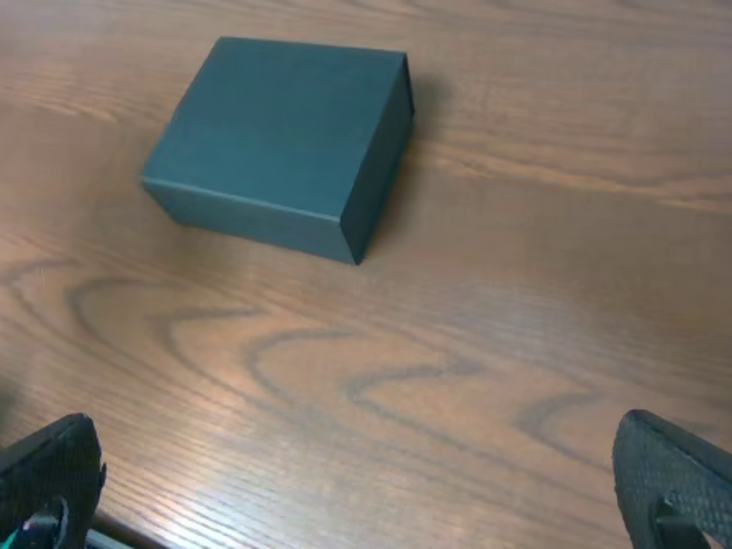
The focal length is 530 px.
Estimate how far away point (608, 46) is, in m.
0.543
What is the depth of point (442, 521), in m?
0.378
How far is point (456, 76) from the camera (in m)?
0.566
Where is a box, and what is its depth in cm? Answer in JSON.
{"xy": [272, 164], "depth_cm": 45.1}
